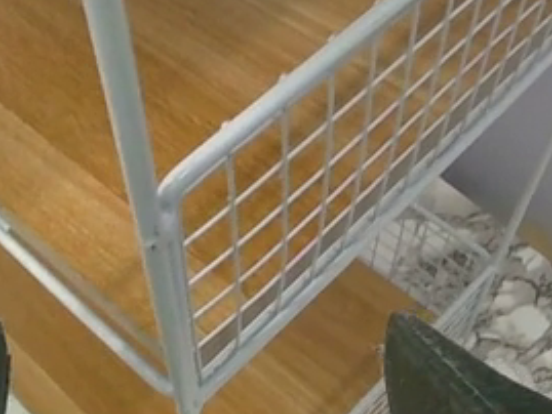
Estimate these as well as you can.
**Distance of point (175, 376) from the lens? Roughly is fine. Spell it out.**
Sixteen centimetres.

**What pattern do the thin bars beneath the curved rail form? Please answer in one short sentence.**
The thin bars cross to form a grid.

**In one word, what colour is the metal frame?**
White

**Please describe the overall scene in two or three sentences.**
The photograph shows a white metal rack with wire panels, seen at a tilted angle. Brown surfaces with a wood-like grain are visible around and behind the bars. On the right there is a mottled white and grey surface, and a dark object intrudes at the lower edge.

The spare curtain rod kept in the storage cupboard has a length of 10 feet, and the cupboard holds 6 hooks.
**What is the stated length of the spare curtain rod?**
10 feet

